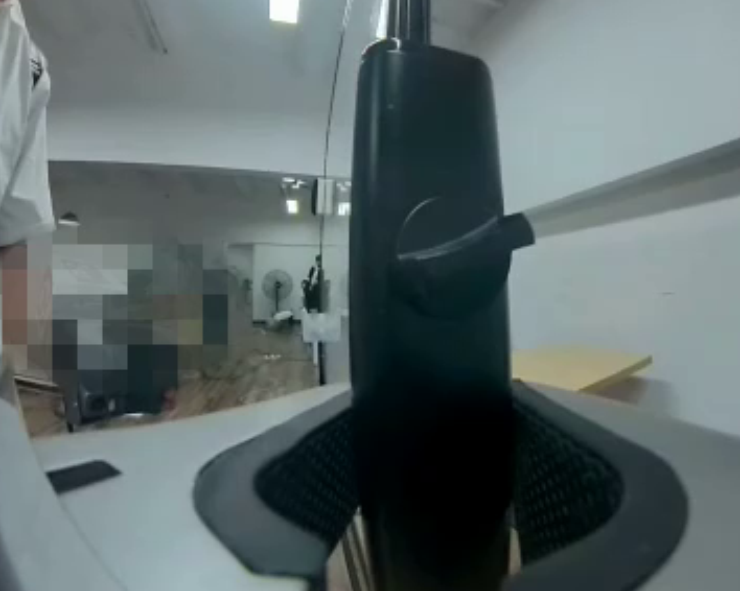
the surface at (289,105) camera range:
3.05 m
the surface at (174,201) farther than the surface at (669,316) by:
3.70 m
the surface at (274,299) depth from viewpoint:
4.99 m
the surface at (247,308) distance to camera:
4.78 m
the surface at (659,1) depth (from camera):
0.59 m
